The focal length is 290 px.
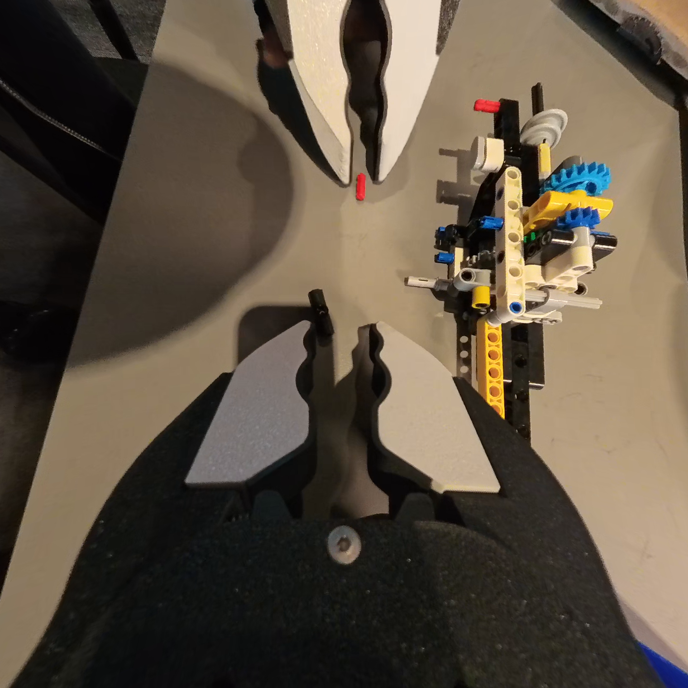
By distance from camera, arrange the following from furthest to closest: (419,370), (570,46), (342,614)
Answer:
(570,46) > (419,370) > (342,614)

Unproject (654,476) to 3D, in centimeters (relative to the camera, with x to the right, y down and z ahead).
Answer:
(15.5, 6.6, 14.4)

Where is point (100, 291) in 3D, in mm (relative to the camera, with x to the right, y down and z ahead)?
(-122, -26, 145)

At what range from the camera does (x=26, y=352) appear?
0.14 meters

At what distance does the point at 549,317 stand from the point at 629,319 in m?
0.07

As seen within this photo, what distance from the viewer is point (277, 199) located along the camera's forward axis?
163 mm

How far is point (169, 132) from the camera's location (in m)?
0.17

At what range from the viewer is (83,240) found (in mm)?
160

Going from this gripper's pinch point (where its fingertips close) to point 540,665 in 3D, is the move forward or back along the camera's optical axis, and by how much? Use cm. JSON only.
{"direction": "back", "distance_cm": 10.6}

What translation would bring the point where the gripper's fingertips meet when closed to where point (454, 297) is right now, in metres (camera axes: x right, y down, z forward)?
(0.061, -0.017, 0.013)

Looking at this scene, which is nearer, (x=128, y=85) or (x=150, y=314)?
(x=150, y=314)

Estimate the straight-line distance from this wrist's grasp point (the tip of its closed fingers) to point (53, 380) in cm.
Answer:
14.8

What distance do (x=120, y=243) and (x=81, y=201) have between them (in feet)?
0.16

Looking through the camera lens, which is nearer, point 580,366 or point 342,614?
point 342,614

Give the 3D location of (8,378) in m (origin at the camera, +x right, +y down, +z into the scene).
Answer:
(-0.160, 0.017, 0.138)

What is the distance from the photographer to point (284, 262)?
15.5cm

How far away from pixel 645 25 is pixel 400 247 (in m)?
0.22

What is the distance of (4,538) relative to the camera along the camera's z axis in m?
0.13

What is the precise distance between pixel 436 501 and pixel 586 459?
0.13 m

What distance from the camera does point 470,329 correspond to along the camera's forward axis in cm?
14.9

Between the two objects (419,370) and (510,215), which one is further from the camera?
(510,215)

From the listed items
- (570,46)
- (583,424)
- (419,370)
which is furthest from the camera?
(570,46)

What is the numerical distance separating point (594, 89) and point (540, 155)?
0.13 meters

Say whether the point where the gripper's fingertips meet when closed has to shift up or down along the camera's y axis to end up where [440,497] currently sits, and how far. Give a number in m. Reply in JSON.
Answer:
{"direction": "down", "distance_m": 0.042}

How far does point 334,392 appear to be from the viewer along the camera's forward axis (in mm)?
143

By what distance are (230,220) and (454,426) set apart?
15.2 centimetres

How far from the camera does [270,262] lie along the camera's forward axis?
0.508 feet
